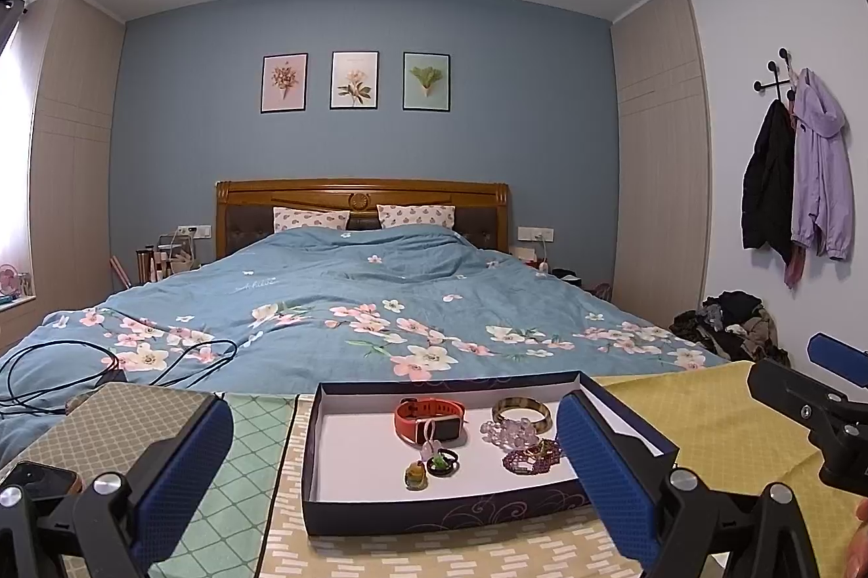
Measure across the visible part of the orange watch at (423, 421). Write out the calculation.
True span: about 6.2 cm
Edges: (394, 421), (463, 421)
Span in pixels = 463 - 394 = 69 px
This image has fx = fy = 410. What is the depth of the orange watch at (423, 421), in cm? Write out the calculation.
Distance = focal length * true span / span in pixels = 410 * 6.2 / 69 = 36.8 cm
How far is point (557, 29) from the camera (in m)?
2.286
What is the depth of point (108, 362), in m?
0.647
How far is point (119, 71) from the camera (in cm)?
219.6
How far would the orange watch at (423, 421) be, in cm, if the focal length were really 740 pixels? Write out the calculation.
Distance = focal length * true span / span in pixels = 740 * 6.2 / 69 = 66.5 cm
